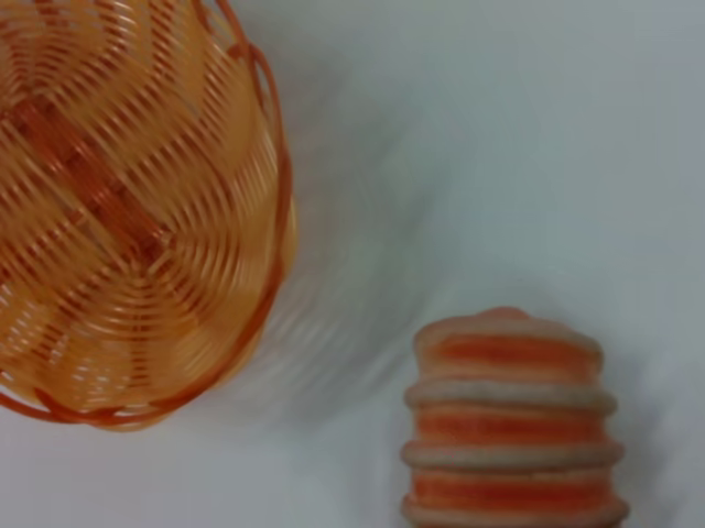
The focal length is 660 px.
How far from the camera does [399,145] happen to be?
0.231 metres

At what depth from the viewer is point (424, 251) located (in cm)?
22.1

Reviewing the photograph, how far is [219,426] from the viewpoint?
0.214 m

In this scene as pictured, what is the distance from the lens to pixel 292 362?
21.7 centimetres

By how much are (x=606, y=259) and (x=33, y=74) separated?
0.202m

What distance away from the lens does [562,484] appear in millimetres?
171

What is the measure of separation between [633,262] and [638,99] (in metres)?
0.057

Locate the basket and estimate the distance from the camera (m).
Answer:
[122,210], 0.219 m

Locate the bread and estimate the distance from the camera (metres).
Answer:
(512, 430), 0.174 metres

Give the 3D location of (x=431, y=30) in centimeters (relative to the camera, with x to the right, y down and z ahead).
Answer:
(2.6, -8.5, 24.0)

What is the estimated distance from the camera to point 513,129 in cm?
22.8

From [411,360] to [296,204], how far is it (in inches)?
2.61

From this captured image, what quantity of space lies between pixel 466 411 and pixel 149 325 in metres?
0.101

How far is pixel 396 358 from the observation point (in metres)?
0.214

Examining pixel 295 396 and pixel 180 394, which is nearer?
pixel 180 394

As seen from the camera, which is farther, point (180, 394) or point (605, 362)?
point (605, 362)

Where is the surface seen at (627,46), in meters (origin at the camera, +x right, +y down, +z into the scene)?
(0.092, -0.075, 0.231)

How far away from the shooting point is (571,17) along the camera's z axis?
9.30 inches
